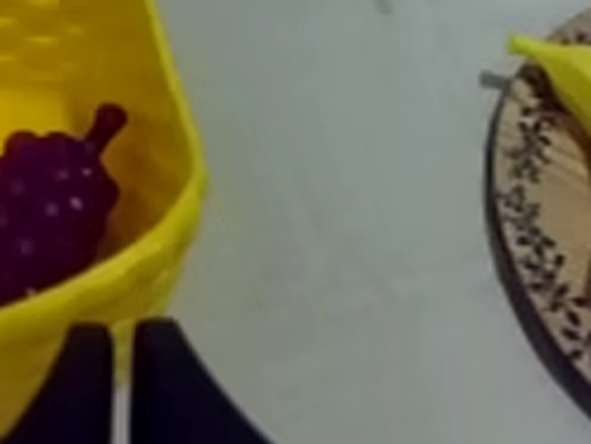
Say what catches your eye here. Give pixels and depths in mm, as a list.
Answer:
- yellow basket (10, 369): 304 mm

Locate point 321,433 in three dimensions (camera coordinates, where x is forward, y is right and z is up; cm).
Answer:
(38.5, 1.3, -8.9)

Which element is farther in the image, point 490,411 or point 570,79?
point 570,79

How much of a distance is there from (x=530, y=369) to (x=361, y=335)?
8.0cm

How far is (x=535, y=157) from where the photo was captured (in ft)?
1.520

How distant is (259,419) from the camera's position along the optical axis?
0.388 meters

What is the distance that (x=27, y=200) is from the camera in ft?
1.240

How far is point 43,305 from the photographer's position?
28.3 centimetres

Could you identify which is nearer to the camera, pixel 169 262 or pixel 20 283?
pixel 169 262

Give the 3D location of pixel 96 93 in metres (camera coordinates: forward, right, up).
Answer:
(0.468, -0.103, 0.067)

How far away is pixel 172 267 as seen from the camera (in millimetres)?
325

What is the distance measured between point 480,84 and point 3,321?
319mm

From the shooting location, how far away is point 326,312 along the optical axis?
42.0 centimetres

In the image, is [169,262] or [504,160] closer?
[169,262]

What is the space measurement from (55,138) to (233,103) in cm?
12.6

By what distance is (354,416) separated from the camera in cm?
38.9

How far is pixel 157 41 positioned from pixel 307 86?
0.160 meters

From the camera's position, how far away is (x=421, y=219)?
45.2cm
